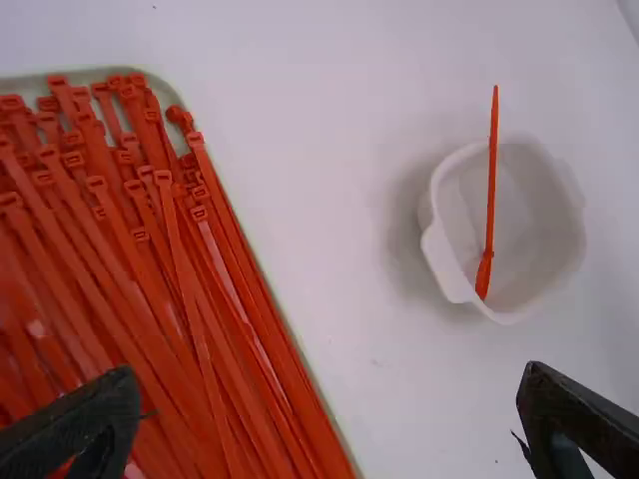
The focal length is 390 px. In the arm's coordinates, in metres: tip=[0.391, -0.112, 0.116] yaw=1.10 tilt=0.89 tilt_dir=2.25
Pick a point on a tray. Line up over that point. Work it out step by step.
Tray: at (173, 95)
Where the gripper would land: (214, 381)
Offset right in the picture ≈ -0.042 m
Offset up in the picture ≈ 0.168 m
Picture right, in the arm's axes = (cos(yaw), sin(yaw)) = (cos(1.10), sin(1.10)) = (0.454, 0.891)
Picture up, in the arm's axes = (-sin(yaw), cos(yaw)) = (-0.891, 0.454)
Move = offset right * picture right + offset up * picture up = -0.042 * (0.454, 0.891) + 0.168 * (-0.891, 0.454) = (-0.169, 0.039) m
New position = tip + move = (0.391, -0.112) + (-0.169, 0.039) = (0.222, -0.073) m
Distance to move = sqrt((-0.169)^2 + 0.039^2) = 0.173 m
Lined up before the move (within 0.02 m)? 0.173 >= 0.02, so no
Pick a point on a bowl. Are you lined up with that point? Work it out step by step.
Bowl: at (435, 215)
Where the gripper would land: (214, 381)
Offset right in the picture ≈ 0.143 m
Offset up in the picture ≈ 0.114 m
Picture right, in the arm's axes = (cos(yaw), sin(yaw)) = (cos(1.10), sin(1.10)) = (0.454, 0.891)
Picture up, in the arm's axes = (-sin(yaw), cos(yaw)) = (-0.891, 0.454)
Move = offset right * picture right + offset up * picture up = 0.143 * (0.454, 0.891) + 0.114 * (-0.891, 0.454) = (-0.037, 0.179) m
New position = tip + move = (0.391, -0.112) + (-0.037, 0.179) = (0.354, 0.067) m
Distance to move = sqrt((-0.037)^2 + 0.179^2) = 0.183 m
Lined up (within 0.02 m)? 0.183 >= 0.02, so no
